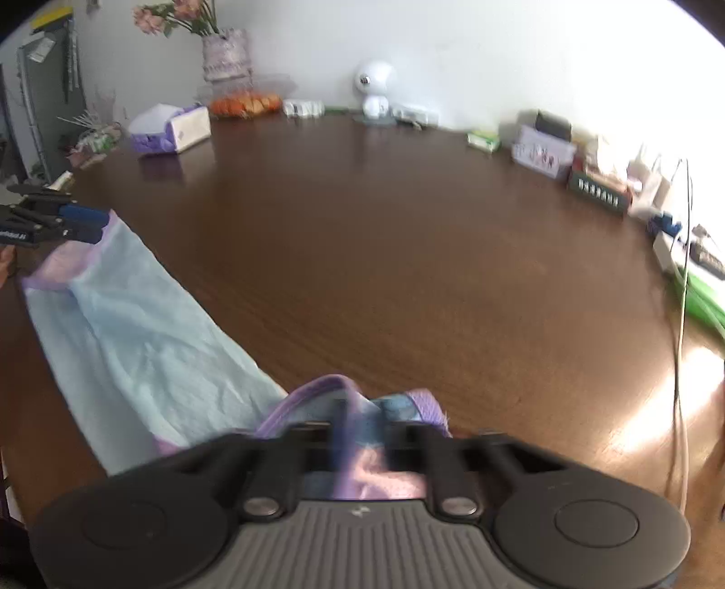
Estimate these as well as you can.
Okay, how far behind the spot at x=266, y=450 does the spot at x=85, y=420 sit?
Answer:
9.3 cm
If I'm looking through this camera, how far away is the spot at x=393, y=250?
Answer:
28.9 cm
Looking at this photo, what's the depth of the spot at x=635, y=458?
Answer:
15.9 cm
